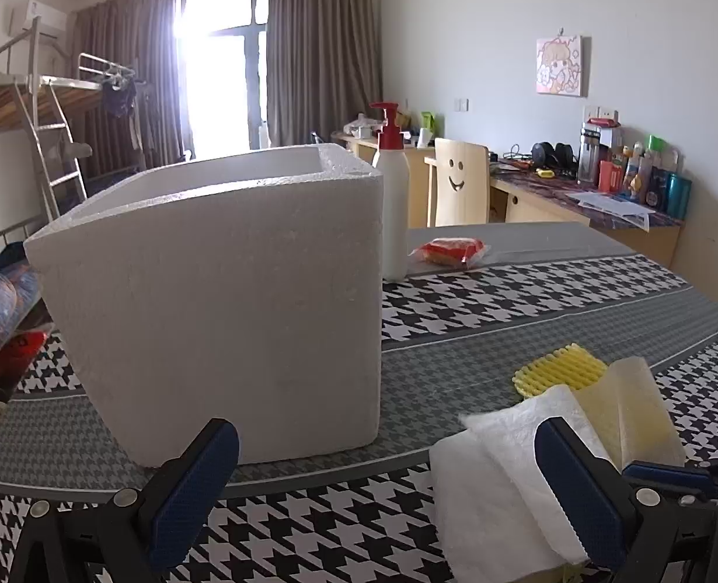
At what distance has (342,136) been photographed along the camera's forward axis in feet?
9.711

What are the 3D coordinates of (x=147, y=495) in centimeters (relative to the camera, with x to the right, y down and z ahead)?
(-5.0, 4.5, 6.2)

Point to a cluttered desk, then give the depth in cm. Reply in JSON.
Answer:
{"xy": [605, 189], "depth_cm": 101.7}

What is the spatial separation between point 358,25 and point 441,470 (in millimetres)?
4068

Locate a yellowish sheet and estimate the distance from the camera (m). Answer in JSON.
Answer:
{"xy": [634, 411], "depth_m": 0.166}

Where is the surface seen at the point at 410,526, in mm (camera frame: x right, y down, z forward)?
(25, 124, 159)

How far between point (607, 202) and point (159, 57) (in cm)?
388.2

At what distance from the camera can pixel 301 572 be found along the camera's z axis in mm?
137

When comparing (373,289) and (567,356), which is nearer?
(373,289)

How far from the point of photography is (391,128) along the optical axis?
1.163 ft

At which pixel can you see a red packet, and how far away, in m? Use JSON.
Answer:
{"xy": [450, 251], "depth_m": 0.434}

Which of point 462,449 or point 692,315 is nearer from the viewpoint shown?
point 462,449

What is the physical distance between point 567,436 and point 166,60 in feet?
13.254

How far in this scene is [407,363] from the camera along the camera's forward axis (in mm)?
281

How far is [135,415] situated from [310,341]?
112mm

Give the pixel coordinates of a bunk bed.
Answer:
(3, 103)

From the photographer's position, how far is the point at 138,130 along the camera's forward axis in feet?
8.663

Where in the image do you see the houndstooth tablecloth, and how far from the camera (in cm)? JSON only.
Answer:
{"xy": [324, 551], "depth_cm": 14.7}

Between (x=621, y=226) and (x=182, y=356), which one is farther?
(x=621, y=226)

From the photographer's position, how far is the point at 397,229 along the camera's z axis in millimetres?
382

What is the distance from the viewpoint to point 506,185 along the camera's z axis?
99.1 centimetres

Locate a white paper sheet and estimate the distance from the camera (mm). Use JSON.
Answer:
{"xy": [493, 499], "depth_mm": 142}

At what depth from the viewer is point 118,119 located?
2.734 meters
